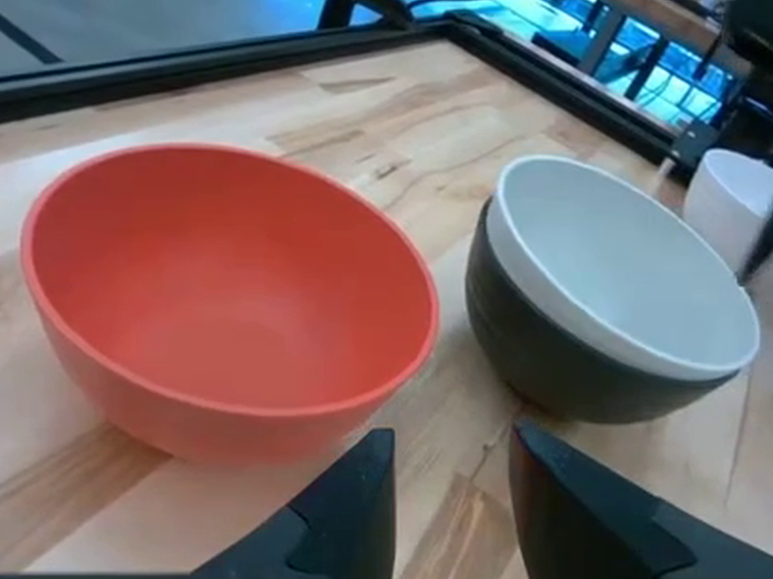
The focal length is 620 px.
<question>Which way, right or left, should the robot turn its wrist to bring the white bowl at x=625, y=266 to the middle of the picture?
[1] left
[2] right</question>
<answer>2</answer>
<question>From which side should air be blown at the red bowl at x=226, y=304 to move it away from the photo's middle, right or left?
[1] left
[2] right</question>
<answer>2</answer>
